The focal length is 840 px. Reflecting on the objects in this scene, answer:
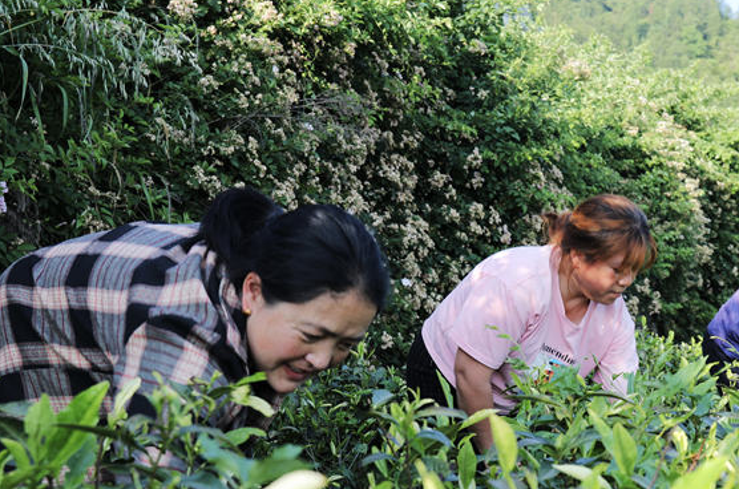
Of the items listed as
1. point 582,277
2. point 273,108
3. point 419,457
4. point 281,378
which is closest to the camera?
point 419,457

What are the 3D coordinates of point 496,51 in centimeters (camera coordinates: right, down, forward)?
(119, -180, 785)

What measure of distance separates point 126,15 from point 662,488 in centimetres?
407

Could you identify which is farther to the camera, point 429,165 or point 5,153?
point 429,165

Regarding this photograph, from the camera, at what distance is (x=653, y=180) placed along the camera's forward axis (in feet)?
33.0

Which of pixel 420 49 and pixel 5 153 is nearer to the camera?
pixel 5 153

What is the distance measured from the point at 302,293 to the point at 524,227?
6163mm

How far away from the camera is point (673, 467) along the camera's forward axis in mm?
1360

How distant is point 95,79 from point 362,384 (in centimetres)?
224

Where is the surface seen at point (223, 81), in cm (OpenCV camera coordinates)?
(-88, -98, 520)

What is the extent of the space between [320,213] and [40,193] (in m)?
2.81

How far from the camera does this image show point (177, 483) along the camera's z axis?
1.06m

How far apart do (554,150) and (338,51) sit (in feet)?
9.41

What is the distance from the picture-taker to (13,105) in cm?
411

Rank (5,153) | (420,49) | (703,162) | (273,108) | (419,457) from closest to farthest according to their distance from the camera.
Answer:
(419,457), (5,153), (273,108), (420,49), (703,162)

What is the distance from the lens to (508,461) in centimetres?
110

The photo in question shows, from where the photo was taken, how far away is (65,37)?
4.15 metres

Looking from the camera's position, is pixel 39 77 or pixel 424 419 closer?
pixel 424 419

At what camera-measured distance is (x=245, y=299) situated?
189 cm

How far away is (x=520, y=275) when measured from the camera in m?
2.91

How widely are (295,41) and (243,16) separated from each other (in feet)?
1.61

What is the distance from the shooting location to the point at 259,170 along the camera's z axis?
5.19 m

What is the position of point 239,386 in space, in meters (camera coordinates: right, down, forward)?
(-0.20, 0.22, 1.32)
